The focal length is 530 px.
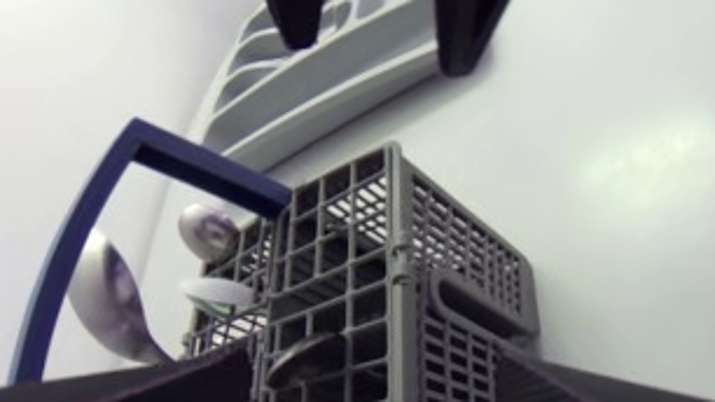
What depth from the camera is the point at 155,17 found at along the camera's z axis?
936mm

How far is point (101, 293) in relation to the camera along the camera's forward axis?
7.52 inches

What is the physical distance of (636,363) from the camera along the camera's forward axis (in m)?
0.212

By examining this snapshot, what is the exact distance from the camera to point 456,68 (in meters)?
0.124

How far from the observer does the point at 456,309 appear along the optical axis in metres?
0.213

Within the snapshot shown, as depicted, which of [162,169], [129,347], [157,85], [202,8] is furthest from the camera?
[202,8]

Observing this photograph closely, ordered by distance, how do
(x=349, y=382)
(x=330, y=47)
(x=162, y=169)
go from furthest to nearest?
(x=330, y=47), (x=162, y=169), (x=349, y=382)

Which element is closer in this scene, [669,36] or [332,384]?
[332,384]

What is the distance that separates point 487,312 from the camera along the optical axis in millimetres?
223

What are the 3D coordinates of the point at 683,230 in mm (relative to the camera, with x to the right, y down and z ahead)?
(159, 13, 224)

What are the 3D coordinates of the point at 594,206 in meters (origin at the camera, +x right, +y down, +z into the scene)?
(0.129, 0.002, 0.269)

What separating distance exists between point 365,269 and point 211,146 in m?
0.457

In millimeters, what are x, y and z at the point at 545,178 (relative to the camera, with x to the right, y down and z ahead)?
(112, -14, 301)

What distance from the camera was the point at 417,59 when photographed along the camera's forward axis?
396 millimetres

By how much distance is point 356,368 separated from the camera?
16.9 cm

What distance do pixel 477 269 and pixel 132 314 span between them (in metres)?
0.149

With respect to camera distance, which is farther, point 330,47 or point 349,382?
point 330,47

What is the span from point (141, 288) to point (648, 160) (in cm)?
65.8

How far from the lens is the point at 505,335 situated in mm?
236

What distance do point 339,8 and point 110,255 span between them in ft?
1.350

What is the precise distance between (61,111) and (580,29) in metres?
0.731

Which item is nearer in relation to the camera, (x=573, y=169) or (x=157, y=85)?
(x=573, y=169)

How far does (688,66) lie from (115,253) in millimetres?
312
